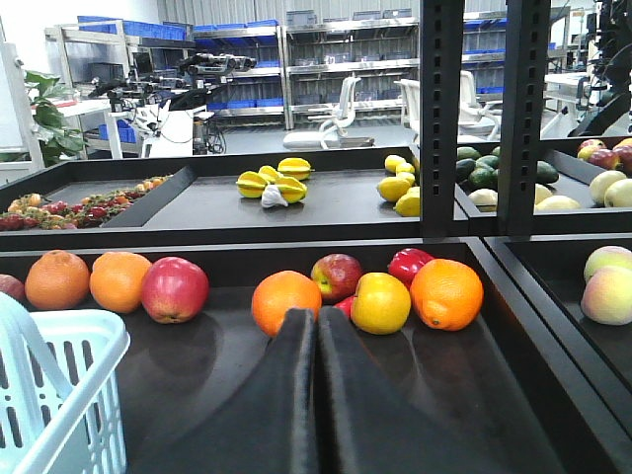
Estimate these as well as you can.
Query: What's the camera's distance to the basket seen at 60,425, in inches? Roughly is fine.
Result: 12
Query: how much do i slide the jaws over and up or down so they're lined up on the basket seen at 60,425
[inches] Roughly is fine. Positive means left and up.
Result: [6, -6]
